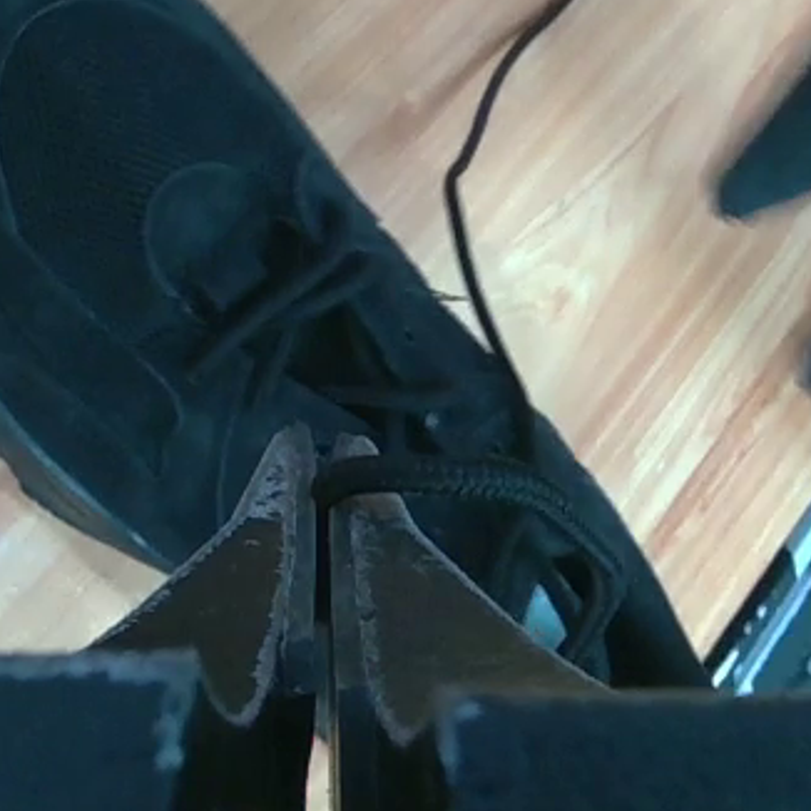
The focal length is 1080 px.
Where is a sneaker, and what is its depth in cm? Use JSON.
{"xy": [157, 299], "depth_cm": 21.3}
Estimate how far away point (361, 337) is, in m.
0.22
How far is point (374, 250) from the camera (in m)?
0.23
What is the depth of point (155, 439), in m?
0.23
